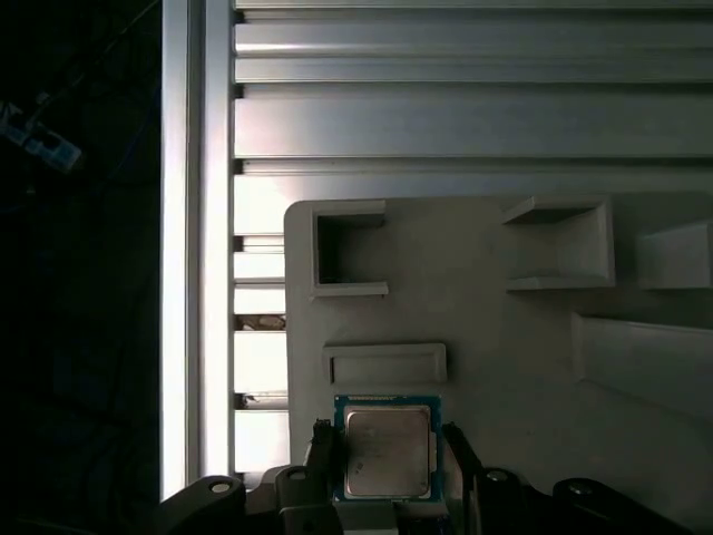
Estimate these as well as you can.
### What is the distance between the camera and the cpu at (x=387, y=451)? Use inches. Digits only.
5.9

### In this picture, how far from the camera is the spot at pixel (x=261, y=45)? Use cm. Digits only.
22.9

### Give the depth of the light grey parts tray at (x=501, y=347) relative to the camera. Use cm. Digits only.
21.6

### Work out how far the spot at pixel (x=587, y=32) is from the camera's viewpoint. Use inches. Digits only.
9.0

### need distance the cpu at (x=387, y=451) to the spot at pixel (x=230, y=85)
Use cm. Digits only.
19.2

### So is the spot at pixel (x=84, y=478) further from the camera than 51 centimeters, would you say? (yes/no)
yes

